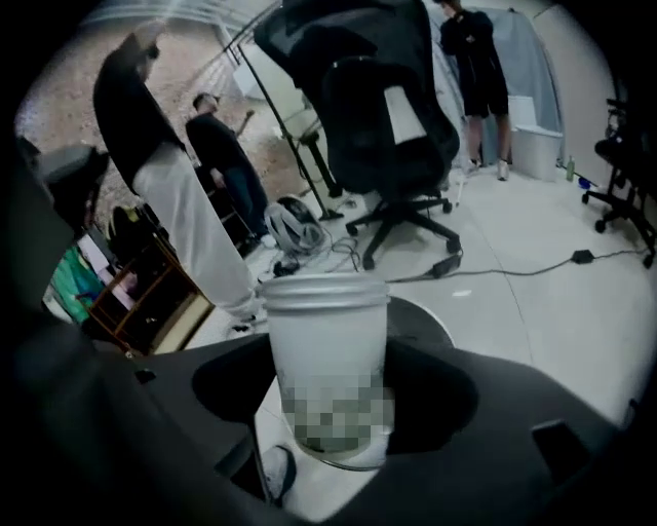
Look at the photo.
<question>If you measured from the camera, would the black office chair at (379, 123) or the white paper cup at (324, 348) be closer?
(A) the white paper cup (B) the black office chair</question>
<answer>(A) the white paper cup</answer>
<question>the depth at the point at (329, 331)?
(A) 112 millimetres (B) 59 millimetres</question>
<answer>(B) 59 millimetres</answer>
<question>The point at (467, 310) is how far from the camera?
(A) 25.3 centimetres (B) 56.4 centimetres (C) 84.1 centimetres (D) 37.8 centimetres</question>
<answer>(D) 37.8 centimetres</answer>
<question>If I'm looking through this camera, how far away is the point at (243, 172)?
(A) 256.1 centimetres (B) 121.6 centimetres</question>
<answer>(B) 121.6 centimetres</answer>
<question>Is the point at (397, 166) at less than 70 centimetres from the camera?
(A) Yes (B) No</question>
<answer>(A) Yes</answer>
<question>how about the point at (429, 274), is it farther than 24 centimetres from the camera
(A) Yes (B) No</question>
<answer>(A) Yes</answer>
